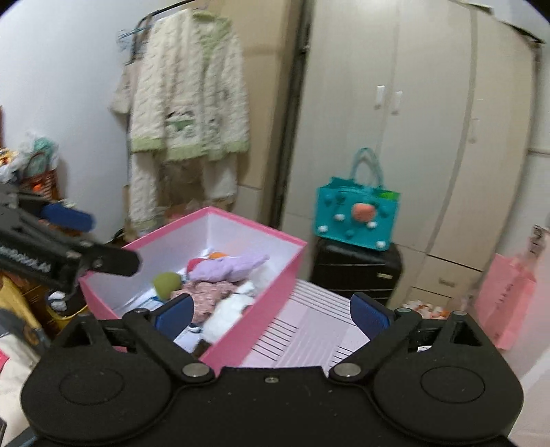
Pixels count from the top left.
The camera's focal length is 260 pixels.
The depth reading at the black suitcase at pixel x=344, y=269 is 35.7 inches.
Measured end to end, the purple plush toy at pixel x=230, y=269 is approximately 4.2 inches.
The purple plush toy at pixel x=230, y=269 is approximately 1.4 inches in width.
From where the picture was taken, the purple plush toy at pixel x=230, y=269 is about 13.8 inches away.
